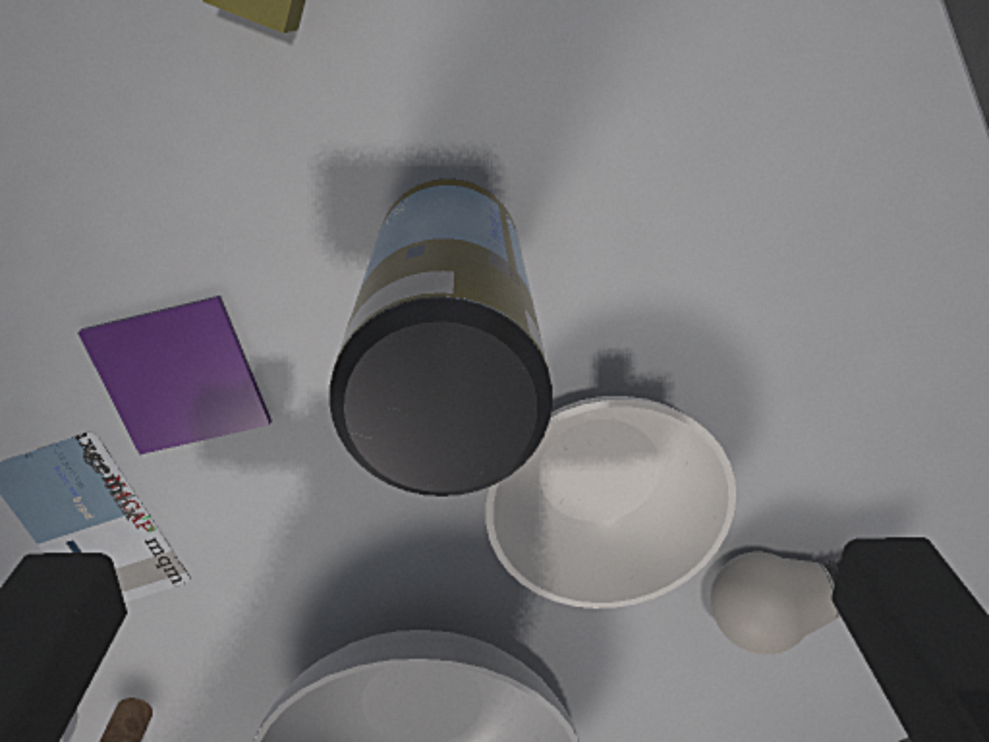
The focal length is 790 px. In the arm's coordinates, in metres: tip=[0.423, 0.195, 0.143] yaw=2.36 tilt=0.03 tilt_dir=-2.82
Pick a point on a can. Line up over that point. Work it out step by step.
Can: pixel (443, 348)
Spot straight below the gripper: (473, 338)
Error right in the image ≈ -0.007 m
Error up in the image ≈ -0.003 m
Image right, in the arm's axes = (cos(yaw), sin(yaw)) = (cos(2.36), sin(2.36)) = (-0.710, 0.704)
Image up, in the arm's axes = (-sin(yaw), cos(yaw)) = (-0.704, -0.710)
Move = error right · image right + error up · image up = -0.007 · (-0.710, 0.704) + (-0.003) · (-0.704, -0.710) = (0.007, -0.003) m
Target = tip + move = (0.423, 0.195) + (0.007, -0.003) = (0.430, 0.192) m
Distance to move = √(0.007² + (-0.003)²) = 0.008 m
Lined up to begin with (within 0.02 m)? 0.008 < 0.02, so yes
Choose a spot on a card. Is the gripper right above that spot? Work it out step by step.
Card: pixel (89, 513)
Spot straight below the gripper: (473, 338)
Error right in the image ≈ -0.170 m
Error up in the image ≈ -0.137 m
Image right, in the arm's axes = (cos(yaw), sin(yaw)) = (cos(2.36), sin(2.36)) = (-0.710, 0.704)
Image up, in the arm's axes = (-sin(yaw), cos(yaw)) = (-0.704, -0.710)
Move = error right · image right + error up · image up = -0.170 · (-0.710, 0.704) + (-0.137) · (-0.704, -0.710) = (0.217, -0.022) m
Target = tip + move = (0.423, 0.195) + (0.217, -0.022) = (0.640, 0.173) m
Distance to move = √(0.217² + (-0.022)²) = 0.218 m
Lined up (within 0.02 m)? 0.218 ≥ 0.02, so no
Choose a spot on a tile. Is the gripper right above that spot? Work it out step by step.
Tile: pixel (176, 375)
Spot straight below the gripper: (473, 338)
Error right in the image ≈ -0.119 m
Error up in the image ≈ -0.070 m
Image right, in the arm's axes = (cos(yaw), sin(yaw)) = (cos(2.36), sin(2.36)) = (-0.710, 0.704)
Image up, in the arm's axes = (-sin(yaw), cos(yaw)) = (-0.704, -0.710)
Move = error right · image right + error up · image up = -0.119 · (-0.710, 0.704) + (-0.070) · (-0.704, -0.710) = (0.134, -0.034) m
Target = tip + move = (0.423, 0.195) + (0.134, -0.034) = (0.557, 0.161) m
Distance to move = √(0.134² + (-0.034)²) = 0.138 m
Lined up (within 0.02 m)? 0.138 ≥ 0.02, so no
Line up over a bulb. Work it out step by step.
Bulb: pixel (773, 601)
Spot straight below the gripper: (473, 338)
Error right in the image ≈ 0.127 m
Error up in the image ≈ -0.165 m
Image right, in the arm's axes = (cos(yaw), sin(yaw)) = (cos(2.36), sin(2.36)) = (-0.710, 0.704)
Image up, in the arm's axes = (-sin(yaw), cos(yaw)) = (-0.704, -0.710)
Move = error right · image right + error up · image up = 0.127 · (-0.710, 0.704) + (-0.165) · (-0.704, -0.710) = (0.026, 0.207) m
Target = tip + move = (0.423, 0.195) + (0.026, 0.207) = (0.449, 0.402) m
Distance to move = √(0.026² + 0.207²) = 0.209 m
Lined up to begin with (within 0.02 m)? 0.209 ≥ 0.02, so no
